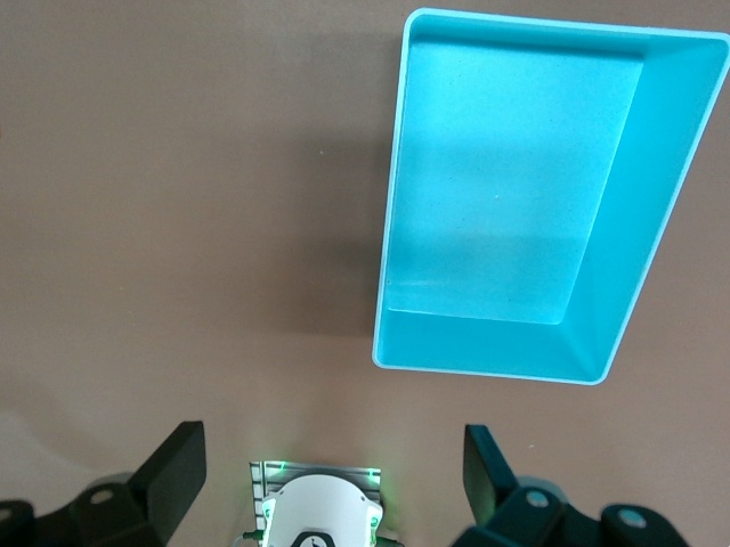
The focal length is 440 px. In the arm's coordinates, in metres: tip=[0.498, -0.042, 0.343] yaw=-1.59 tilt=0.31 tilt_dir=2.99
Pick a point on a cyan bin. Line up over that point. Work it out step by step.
Cyan bin: at (662, 205)
Going straight down, the gripper lands at: (367, 201)
Error right in the image ≈ 0.254 m
Error up in the image ≈ 0.022 m
Image right, in the arm's axes = (cos(yaw), sin(yaw)) = (cos(-1.59), sin(-1.59)) = (-0.019, -1.000)
Image up, in the arm's axes = (-sin(yaw), cos(yaw)) = (1.000, -0.019)
Move = error right × image right + error up × image up = 0.254 × (-0.019, -1.000) + 0.022 × (1.000, -0.019) = (0.017, -0.254) m
New position = tip + move = (0.498, -0.042) + (0.017, -0.254) = (0.515, -0.296) m
Distance to move = √(0.017² + (-0.254)²) = 0.255 m
Lined up already (within 0.02 m)? 0.255 ≥ 0.02, so no
